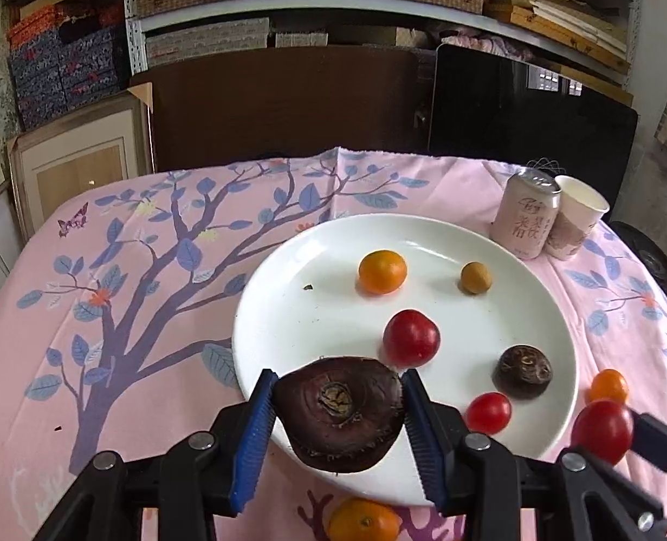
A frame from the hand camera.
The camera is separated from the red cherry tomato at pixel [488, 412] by 17 centimeters.
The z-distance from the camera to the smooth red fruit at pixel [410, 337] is 21 centimeters.
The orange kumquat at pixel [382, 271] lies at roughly 26 centimeters from the camera.
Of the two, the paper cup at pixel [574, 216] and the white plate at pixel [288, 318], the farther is the paper cup.
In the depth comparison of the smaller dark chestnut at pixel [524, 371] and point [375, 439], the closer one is point [375, 439].
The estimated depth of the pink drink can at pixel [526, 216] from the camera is 30 centimeters.
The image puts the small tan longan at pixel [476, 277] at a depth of 27 centimeters.
